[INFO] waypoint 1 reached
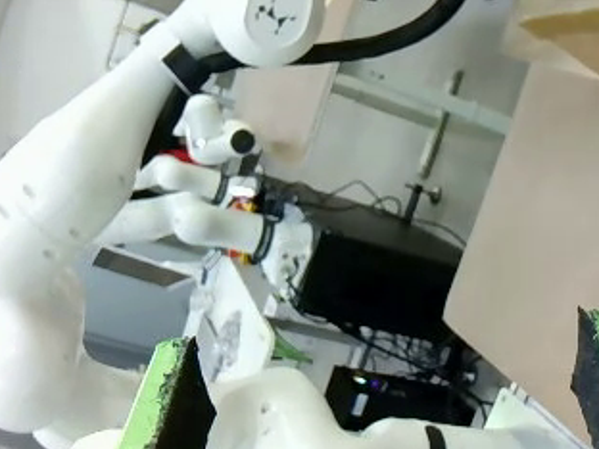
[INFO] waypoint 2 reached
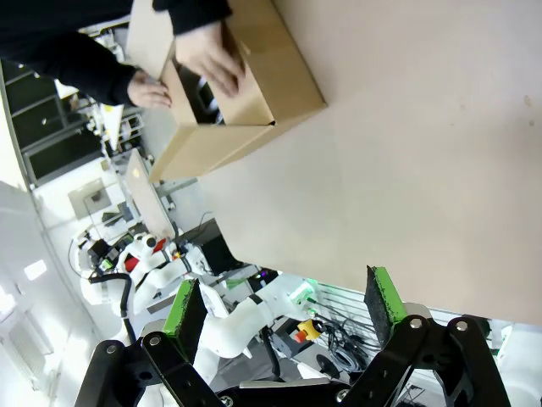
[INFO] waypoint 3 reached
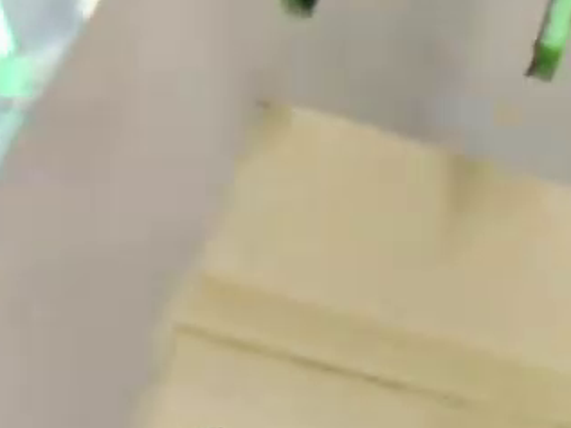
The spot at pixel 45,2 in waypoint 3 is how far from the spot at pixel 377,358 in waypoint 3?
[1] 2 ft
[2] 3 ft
1

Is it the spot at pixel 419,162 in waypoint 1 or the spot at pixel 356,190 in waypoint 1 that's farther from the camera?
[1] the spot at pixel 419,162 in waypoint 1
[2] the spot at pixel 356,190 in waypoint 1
2

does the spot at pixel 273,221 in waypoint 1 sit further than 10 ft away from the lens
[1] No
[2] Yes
1

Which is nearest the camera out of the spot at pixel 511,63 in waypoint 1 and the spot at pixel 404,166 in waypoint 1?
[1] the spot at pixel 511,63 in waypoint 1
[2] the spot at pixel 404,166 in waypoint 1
1

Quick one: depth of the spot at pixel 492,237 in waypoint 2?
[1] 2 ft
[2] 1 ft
2

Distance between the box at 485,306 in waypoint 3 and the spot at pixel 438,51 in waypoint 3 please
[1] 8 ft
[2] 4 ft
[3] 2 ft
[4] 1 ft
4

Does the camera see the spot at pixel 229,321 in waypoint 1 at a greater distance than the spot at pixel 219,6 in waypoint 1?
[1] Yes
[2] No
1

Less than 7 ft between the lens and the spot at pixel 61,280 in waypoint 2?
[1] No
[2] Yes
1

